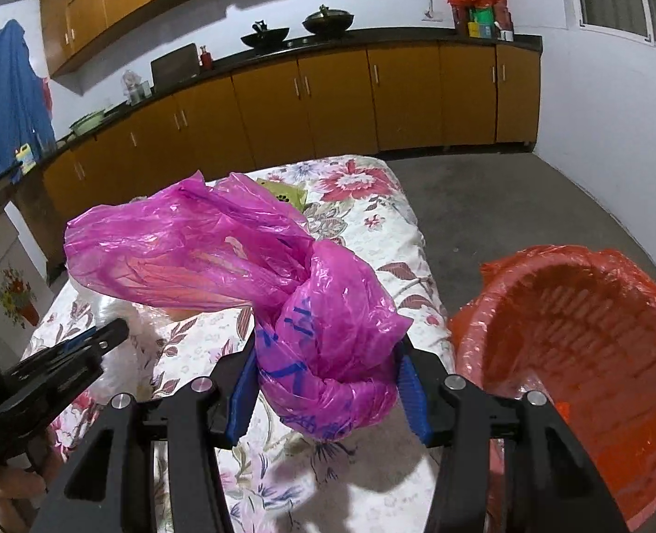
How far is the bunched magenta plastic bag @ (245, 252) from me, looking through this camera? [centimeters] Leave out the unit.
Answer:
10
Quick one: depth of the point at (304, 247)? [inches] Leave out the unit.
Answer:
4
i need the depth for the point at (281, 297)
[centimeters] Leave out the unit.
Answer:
10
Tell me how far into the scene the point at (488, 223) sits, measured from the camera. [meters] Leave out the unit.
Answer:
1.09
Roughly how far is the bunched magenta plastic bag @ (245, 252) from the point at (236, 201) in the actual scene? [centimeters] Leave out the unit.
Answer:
2
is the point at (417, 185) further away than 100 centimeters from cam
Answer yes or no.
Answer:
yes
